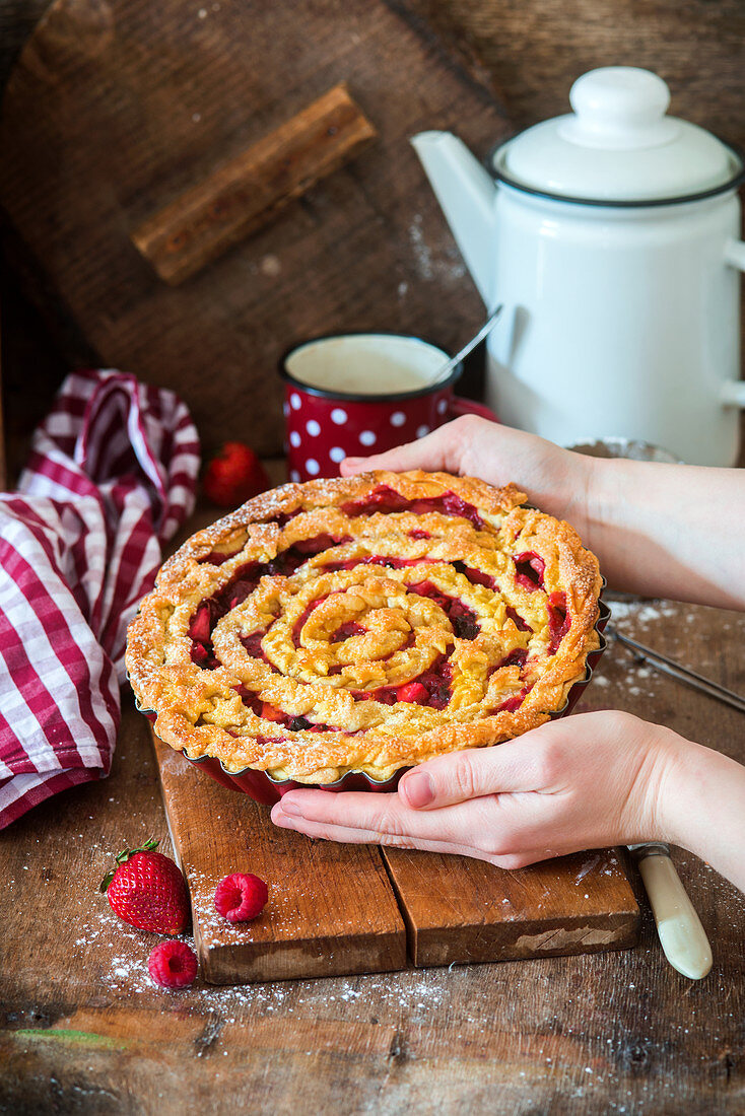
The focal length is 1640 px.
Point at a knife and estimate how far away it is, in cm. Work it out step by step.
Position in the image: (673, 911)
Opposite edges: (645, 841), (700, 979)
Apparent size = √((700 - 645)² + (979 - 841)²) = 149 px
True size ≈ 6.9 cm
Distance from the camera = focal length × true size / apparent size = 1640 × 6.9 / 149 = 75.9 cm
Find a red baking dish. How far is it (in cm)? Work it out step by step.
Position in the image: (357, 778)
Opposite edges: (230, 788), (605, 644)
Apparent size = √((605 - 230)² + (788 - 644)²) = 402 px
True size ≈ 19.0 cm
Distance from the camera = focal length × true size / apparent size = 1640 × 19.0 / 402 = 77.5 cm
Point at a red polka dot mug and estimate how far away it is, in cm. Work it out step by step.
Position in the image: (363, 399)
Opposite edges: (285, 419), (462, 369)
Apparent size = √((462 - 285)² + (419 - 369)²) = 184 px
True size ≈ 12.1 cm
Distance from the camera = focal length × true size / apparent size = 1640 × 12.1 / 184 = 107.8 cm
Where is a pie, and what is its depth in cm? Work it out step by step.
Position in the image: (364, 626)
Opposite edges: (130, 667), (599, 586)
Apparent size = √((599 - 130)² + (667 - 586)²) = 476 px
True size ≈ 24.1 cm
Distance from the camera = focal length × true size / apparent size = 1640 × 24.1 / 476 = 83.0 cm
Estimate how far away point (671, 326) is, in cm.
105.4
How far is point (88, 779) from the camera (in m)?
0.85
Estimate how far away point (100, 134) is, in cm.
113.1
